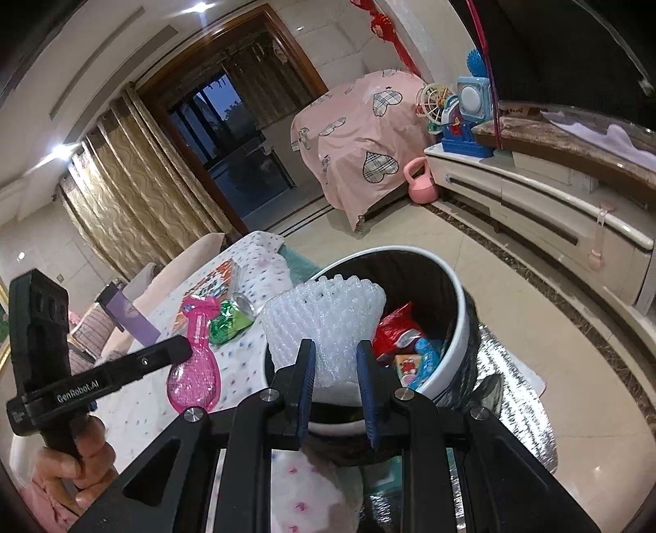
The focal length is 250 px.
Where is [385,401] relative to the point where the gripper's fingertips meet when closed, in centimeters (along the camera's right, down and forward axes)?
(1.6, 0.3, -5.4)

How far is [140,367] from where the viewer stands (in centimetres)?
12.4

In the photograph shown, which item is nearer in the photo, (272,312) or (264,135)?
(272,312)

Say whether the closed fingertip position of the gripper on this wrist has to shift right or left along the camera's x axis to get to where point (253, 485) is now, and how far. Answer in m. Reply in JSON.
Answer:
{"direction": "left", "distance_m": 0.019}

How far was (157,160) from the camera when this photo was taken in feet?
5.578

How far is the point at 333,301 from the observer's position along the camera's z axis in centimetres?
12.4

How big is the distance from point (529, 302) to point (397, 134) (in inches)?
41.70

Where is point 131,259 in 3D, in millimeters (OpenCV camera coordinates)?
(-2214, -242, 2115)

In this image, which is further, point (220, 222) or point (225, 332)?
point (220, 222)

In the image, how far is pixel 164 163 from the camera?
5.630 ft

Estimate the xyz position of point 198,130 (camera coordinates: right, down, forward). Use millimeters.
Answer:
(-1984, -2222, 2827)

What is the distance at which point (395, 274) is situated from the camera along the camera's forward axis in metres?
0.286

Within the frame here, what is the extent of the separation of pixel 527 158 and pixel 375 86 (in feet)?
3.642

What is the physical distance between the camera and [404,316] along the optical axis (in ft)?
0.996

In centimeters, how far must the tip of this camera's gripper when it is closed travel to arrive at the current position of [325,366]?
1.7

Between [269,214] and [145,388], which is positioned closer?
[145,388]

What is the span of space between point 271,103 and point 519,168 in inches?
131.02

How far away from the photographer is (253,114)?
2.805 meters

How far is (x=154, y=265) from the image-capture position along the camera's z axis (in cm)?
212.3

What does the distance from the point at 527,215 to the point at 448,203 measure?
25.64 inches

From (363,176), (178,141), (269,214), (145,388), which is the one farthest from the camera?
(269,214)

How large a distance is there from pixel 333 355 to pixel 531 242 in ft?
3.250

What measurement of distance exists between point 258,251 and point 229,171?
3.364 meters

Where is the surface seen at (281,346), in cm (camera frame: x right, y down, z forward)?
(-2.8, 3.6, 13.4)

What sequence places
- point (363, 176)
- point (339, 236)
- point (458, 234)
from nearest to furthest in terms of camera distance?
1. point (458, 234)
2. point (363, 176)
3. point (339, 236)

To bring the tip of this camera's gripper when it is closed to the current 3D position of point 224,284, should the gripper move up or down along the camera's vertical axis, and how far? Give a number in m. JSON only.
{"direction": "up", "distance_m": 0.030}

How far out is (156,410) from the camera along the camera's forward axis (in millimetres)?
309
